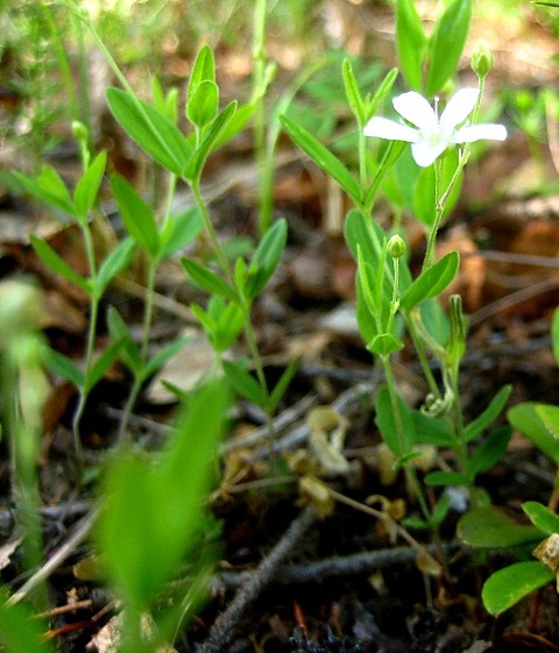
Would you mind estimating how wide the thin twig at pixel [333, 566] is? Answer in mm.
Roughly 2 mm.

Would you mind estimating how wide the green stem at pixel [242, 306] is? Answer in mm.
Roughly 1 mm.

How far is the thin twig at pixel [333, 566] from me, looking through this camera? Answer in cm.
That's 10.9 cm.

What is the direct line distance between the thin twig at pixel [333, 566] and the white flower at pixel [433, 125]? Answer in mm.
It's about 43 mm.

